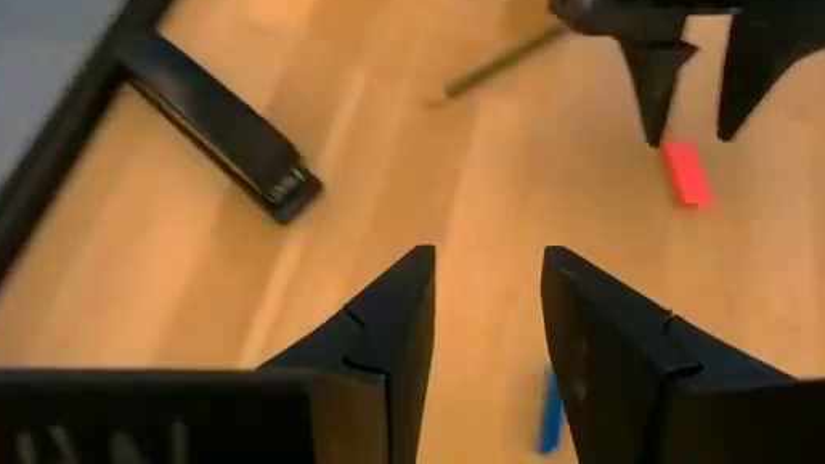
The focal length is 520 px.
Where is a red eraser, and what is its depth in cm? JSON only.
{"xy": [689, 180], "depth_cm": 34.8}
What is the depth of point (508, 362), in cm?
29.9
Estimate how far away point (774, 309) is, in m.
0.320
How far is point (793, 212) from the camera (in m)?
0.348
